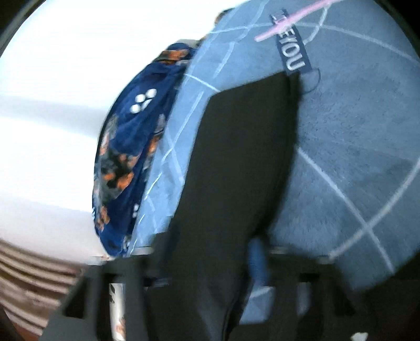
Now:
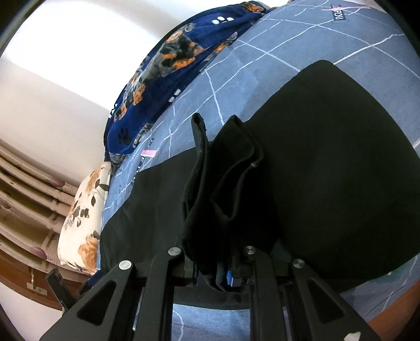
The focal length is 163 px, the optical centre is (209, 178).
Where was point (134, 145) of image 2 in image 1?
[125, 250]
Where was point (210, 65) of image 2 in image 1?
[150, 181]
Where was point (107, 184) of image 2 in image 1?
hidden
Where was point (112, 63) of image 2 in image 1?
[69, 174]
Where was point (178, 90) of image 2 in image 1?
[136, 205]
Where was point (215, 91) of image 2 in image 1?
hidden
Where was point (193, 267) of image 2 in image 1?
on the gripper
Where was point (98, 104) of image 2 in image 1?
[78, 209]
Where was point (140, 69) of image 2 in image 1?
[96, 177]
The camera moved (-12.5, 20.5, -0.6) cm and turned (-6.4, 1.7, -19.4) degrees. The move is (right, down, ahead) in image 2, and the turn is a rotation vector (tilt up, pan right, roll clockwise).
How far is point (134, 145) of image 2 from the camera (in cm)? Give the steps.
Match in image 1: (125, 250)
Lens distortion: too large to triangulate
Depth ≈ 52.1 cm
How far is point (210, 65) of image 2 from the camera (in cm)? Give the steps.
Match in image 1: (150, 181)
Lens distortion: too large to triangulate
Depth ≈ 32.9 cm
